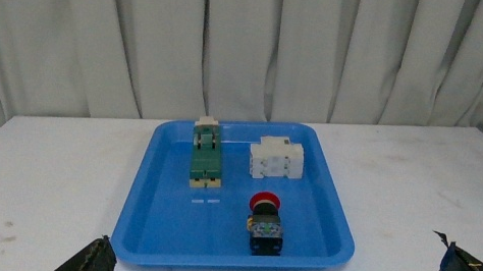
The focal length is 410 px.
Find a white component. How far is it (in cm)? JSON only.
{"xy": [274, 156], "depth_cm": 57.8}
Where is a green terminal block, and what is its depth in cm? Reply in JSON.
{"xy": [207, 143], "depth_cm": 60.9}
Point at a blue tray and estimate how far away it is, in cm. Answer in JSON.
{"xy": [172, 224], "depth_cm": 50.2}
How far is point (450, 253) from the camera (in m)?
0.10
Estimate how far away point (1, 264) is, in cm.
44.2
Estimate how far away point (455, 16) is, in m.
0.62
